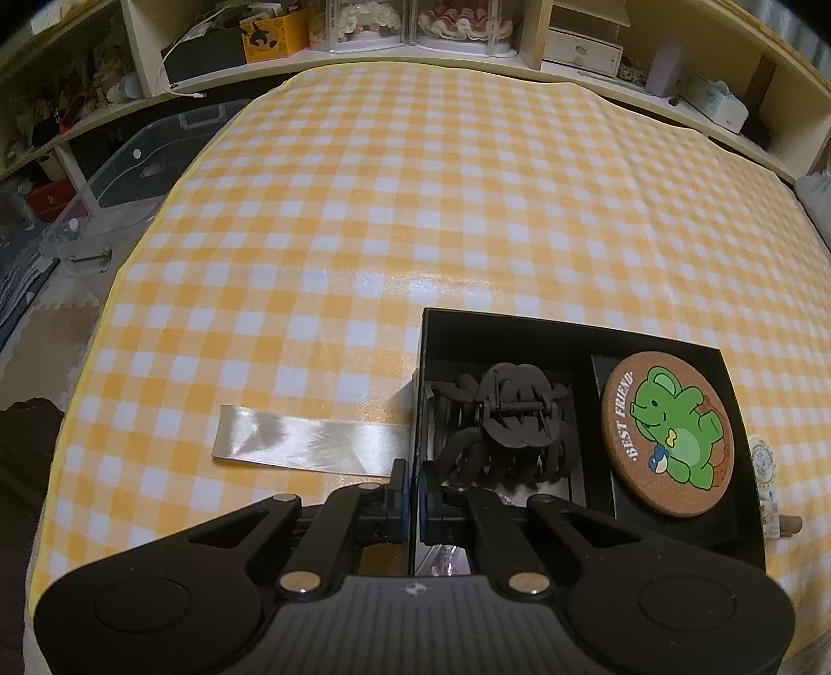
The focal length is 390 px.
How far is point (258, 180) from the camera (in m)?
0.313
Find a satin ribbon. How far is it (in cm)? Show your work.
Pixel: (306, 440)
Edges: (308, 471), (314, 419)
Apparent size = √((314 - 308)² + (471 - 419)²) = 52 px
Physical size ≈ 3.1 cm
Distance from the camera = focal length × physical size / apparent size = 390 × 3.1 / 52 = 23.2 cm
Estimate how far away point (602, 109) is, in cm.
42.8
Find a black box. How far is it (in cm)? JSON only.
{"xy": [524, 323], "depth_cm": 19.1}
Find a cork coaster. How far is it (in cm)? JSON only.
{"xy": [670, 433], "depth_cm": 17.2}
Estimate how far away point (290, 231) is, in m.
0.286
